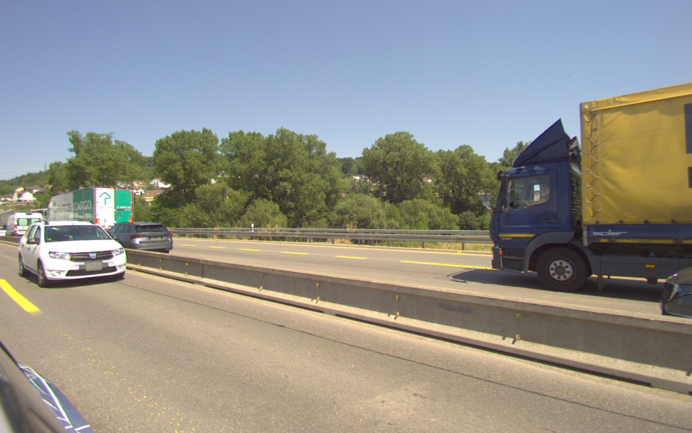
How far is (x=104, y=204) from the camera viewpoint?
26137 mm

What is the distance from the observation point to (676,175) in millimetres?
6025

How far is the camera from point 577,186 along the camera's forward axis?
7047 mm

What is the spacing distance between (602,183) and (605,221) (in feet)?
4.60

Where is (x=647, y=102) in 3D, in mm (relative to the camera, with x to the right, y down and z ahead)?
(5209, -1921, 6339)

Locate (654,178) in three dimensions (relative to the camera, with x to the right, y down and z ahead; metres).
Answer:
(5.21, -0.61, 6.19)

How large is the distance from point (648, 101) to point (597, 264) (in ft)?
9.42

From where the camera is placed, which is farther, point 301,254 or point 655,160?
point 301,254

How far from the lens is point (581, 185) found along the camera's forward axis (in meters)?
7.02

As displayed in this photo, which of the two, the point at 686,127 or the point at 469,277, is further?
the point at 469,277

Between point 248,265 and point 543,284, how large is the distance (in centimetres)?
811

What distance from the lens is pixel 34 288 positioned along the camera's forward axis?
25.2ft

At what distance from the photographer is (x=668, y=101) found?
6.11 m

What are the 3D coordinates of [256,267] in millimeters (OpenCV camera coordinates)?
(-2747, 1504, 11081)

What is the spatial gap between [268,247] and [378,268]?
10.1m

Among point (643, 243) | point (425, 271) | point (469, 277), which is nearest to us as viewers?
point (643, 243)

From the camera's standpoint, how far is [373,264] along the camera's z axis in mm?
11110

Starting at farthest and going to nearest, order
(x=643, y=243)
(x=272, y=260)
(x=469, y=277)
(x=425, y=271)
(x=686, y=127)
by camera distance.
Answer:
(x=272, y=260) > (x=425, y=271) > (x=469, y=277) > (x=643, y=243) > (x=686, y=127)

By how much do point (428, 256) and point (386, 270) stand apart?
13.8 ft

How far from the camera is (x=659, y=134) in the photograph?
6167 mm

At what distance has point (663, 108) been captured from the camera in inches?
242

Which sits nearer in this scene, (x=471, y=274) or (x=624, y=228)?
(x=624, y=228)

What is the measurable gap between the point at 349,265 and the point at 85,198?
25673 mm
